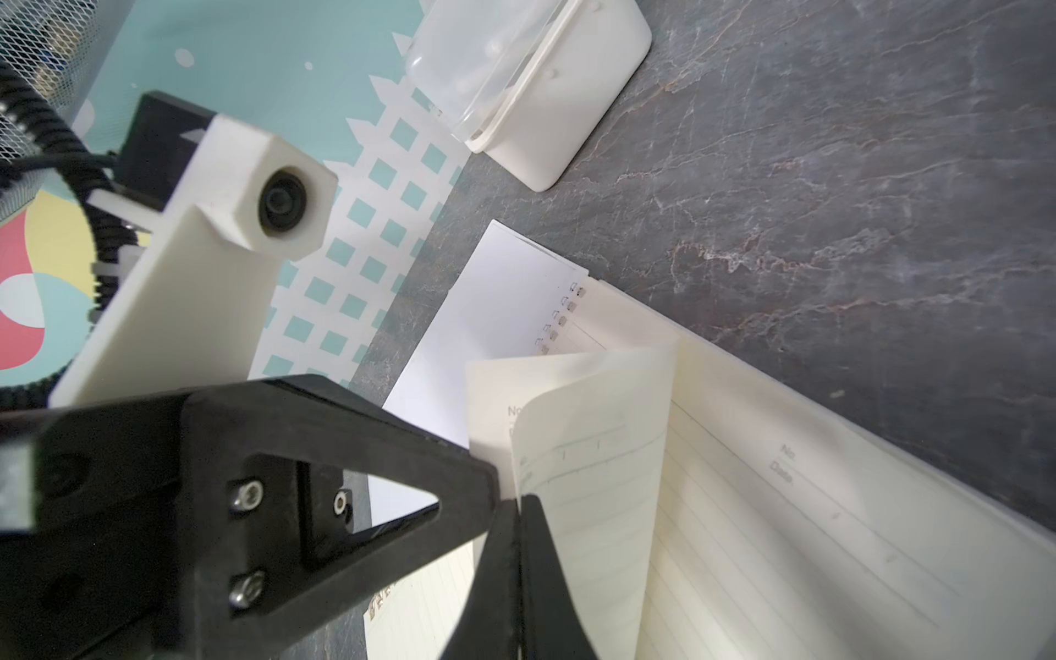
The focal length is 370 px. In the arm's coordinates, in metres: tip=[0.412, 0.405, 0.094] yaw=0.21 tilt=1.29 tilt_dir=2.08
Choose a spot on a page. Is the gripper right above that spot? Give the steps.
Page: at (826, 551)
Where the gripper would land: (584, 546)
Gap right in the image: about 0.049 m
Gap up in the image: about 0.000 m
Image right, in the arm's axes = (cos(yaw), sin(yaw)) = (cos(0.21), sin(0.21)) = (0.978, 0.208)
Image up, in the arm's axes = (-sin(yaw), cos(yaw)) = (-0.208, 0.978)
Move = gap right * image right + gap up * image up = 0.049 * (0.978, 0.208) + 0.000 * (-0.208, 0.978) = (0.048, 0.010) m
Goal = tip + move = (0.412, 0.405) + (0.048, 0.010) = (0.460, 0.415) m
Length of the move = sqrt(0.048^2 + 0.010^2) = 0.049 m
Lined up (within 0.02 m)? 0.049 >= 0.02, so no
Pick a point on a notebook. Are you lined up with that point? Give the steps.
Notebook: at (753, 532)
Where the gripper would land: (584, 546)
Gap right in the image: about 0.031 m
Gap up in the image: about 0.007 m
Image right, in the arm's axes = (cos(yaw), sin(yaw)) = (cos(0.21), sin(0.21)) = (0.978, 0.208)
Image up, in the arm's axes = (-sin(yaw), cos(yaw)) = (-0.208, 0.978)
Move = gap right * image right + gap up * image up = 0.031 * (0.978, 0.208) + 0.007 * (-0.208, 0.978) = (0.029, 0.013) m
Goal = tip + move = (0.412, 0.405) + (0.029, 0.013) = (0.441, 0.418) m
Length of the move = sqrt(0.029^2 + 0.013^2) = 0.032 m
Lined up (within 0.02 m)? 0.032 >= 0.02, so no
